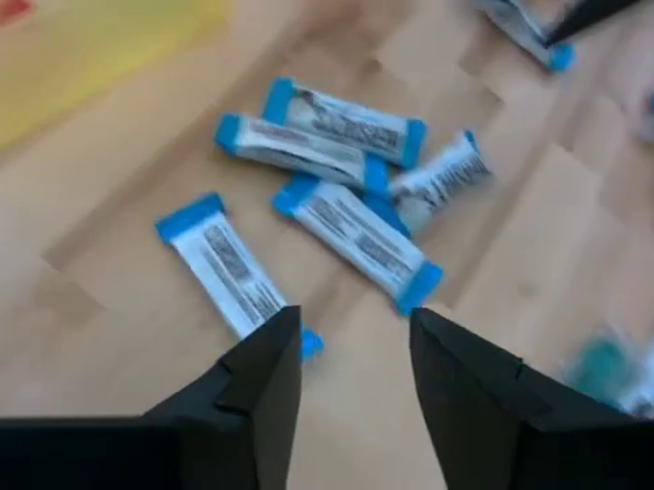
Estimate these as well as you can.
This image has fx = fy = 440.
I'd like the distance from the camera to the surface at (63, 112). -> approximately 8.6 inches
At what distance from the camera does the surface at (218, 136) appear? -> approximately 8.9 inches
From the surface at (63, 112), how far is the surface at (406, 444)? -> approximately 9.3 inches
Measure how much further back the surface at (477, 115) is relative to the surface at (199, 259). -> approximately 3.6 inches
